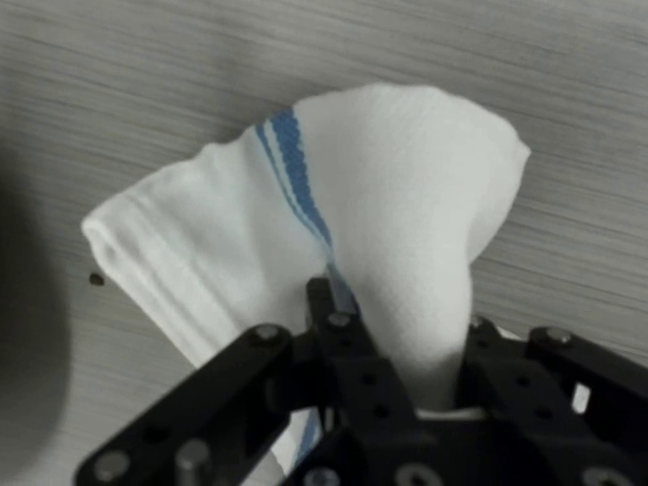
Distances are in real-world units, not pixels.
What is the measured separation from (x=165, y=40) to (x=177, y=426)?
0.12 m

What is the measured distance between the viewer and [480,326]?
13.3 centimetres

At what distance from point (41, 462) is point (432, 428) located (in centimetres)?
22.9

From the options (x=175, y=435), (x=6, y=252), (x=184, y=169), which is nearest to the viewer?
(x=175, y=435)

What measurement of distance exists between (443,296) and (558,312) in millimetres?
80

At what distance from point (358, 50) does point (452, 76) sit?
0.03 meters

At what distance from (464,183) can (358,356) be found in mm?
54

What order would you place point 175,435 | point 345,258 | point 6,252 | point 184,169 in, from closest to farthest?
point 175,435, point 345,258, point 184,169, point 6,252

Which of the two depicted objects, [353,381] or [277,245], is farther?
[277,245]

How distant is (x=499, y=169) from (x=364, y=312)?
55 mm

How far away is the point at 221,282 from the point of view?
17.1cm

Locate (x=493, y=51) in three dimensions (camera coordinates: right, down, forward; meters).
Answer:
(0.048, -0.055, 0.146)

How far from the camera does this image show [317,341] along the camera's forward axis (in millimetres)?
122

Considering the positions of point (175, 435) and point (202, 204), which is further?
point (202, 204)

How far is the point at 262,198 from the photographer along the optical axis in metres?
0.16

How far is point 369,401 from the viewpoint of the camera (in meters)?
0.09

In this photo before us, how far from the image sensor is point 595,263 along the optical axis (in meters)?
0.17

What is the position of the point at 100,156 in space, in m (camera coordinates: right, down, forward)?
(-0.077, -0.030, 0.165)

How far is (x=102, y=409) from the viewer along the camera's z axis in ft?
0.71

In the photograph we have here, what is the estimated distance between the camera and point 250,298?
17.1 centimetres

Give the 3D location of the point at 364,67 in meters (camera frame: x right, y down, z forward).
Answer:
(0.012, -0.052, 0.149)

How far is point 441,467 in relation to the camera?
7.6cm

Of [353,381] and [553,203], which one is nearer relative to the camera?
[353,381]
